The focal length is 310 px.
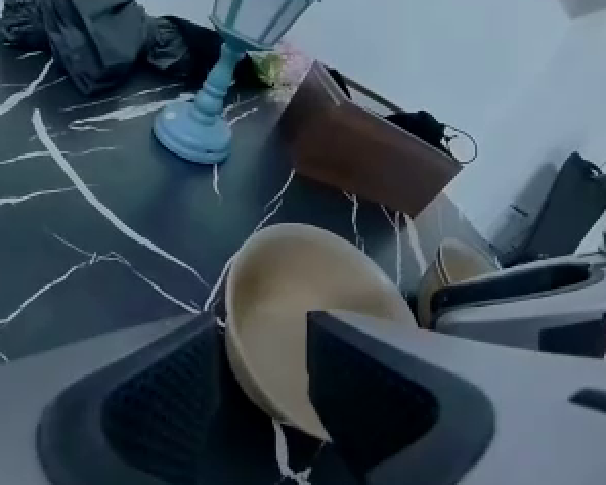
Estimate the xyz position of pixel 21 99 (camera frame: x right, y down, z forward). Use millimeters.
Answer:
(-219, -100, 163)

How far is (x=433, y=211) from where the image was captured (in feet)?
1.591

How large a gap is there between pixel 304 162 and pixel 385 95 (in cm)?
52.5

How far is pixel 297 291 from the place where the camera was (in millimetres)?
191

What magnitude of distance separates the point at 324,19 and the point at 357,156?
0.397 metres

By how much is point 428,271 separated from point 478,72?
2.559 ft

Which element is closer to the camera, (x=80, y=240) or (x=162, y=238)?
(x=80, y=240)

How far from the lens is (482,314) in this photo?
0.458 feet

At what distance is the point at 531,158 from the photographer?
105.4 cm

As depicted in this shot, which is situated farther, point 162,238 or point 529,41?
point 529,41

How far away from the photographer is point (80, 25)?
0.573ft

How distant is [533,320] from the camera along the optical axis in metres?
0.124

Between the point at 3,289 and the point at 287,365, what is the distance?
0.150 meters

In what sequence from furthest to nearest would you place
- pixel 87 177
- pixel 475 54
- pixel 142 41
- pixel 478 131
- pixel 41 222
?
1. pixel 478 131
2. pixel 475 54
3. pixel 142 41
4. pixel 87 177
5. pixel 41 222

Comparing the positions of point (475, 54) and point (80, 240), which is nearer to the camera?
point (80, 240)

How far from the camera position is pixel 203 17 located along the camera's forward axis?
438mm

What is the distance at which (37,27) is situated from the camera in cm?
16.6

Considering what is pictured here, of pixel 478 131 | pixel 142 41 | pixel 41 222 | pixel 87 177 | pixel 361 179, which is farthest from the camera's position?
pixel 478 131

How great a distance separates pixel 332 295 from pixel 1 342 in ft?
0.564

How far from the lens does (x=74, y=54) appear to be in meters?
0.183

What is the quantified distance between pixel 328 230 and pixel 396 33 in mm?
565

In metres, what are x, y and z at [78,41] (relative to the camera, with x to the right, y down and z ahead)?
(-0.188, -0.161, 0.179)

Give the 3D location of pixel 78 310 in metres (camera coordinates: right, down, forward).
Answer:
(-0.105, 0.038, 0.128)
